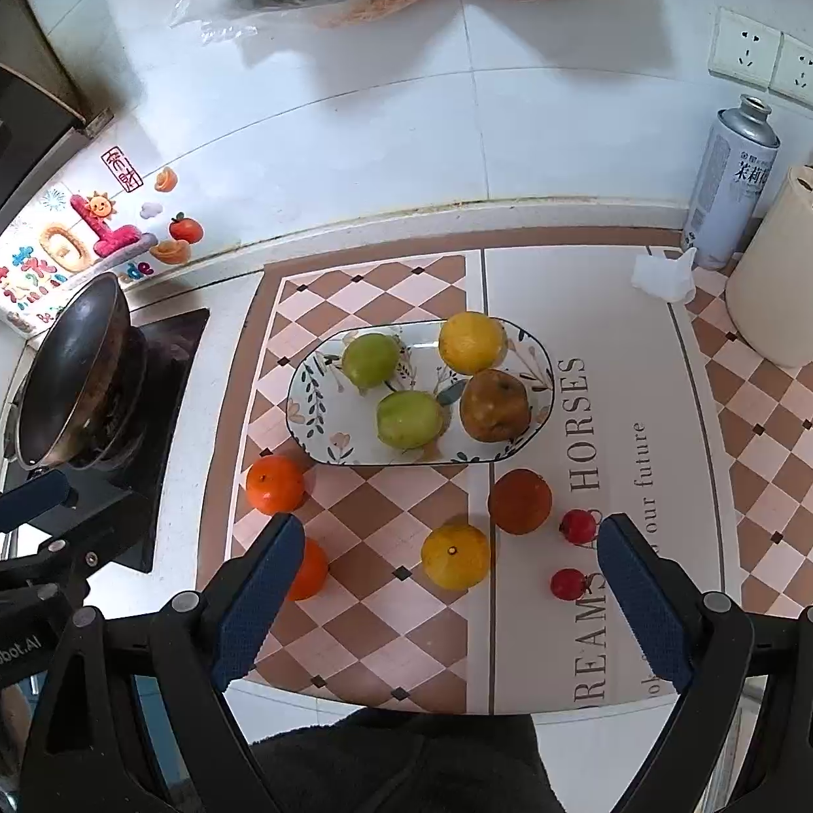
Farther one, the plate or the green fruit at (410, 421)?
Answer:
plate
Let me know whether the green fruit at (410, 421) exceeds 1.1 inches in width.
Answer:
Yep.
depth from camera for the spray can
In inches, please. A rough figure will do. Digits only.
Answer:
11
